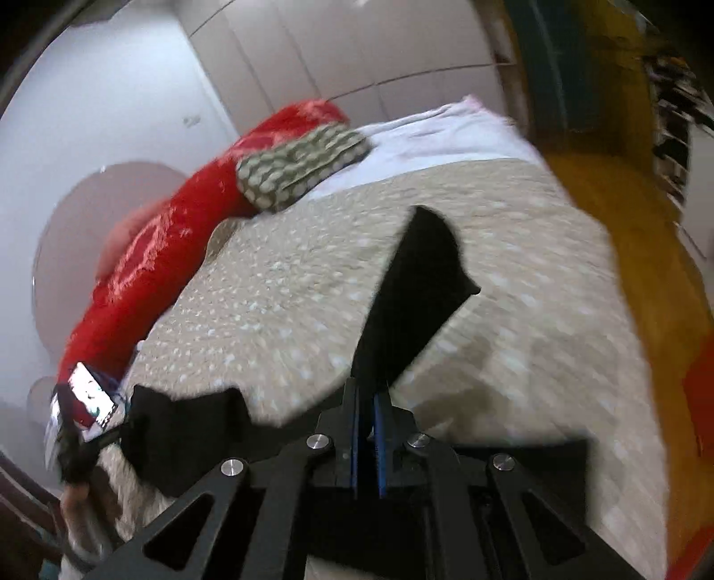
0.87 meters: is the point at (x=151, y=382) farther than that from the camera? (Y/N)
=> N
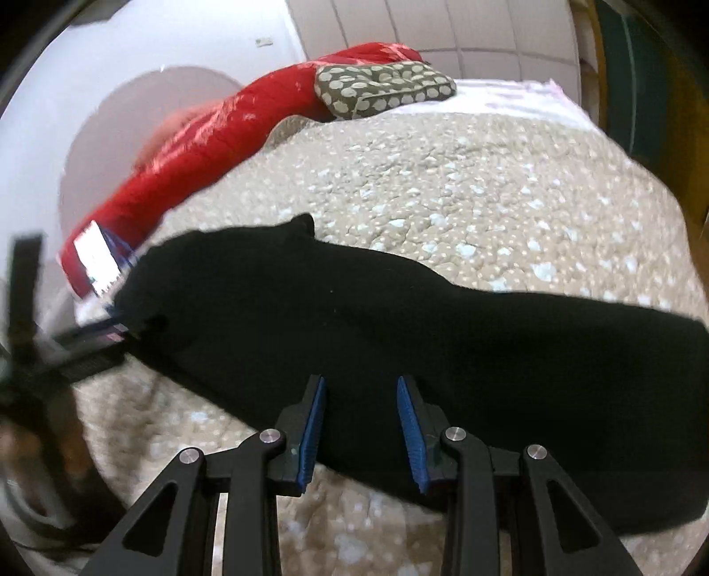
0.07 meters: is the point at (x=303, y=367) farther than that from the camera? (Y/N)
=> Y
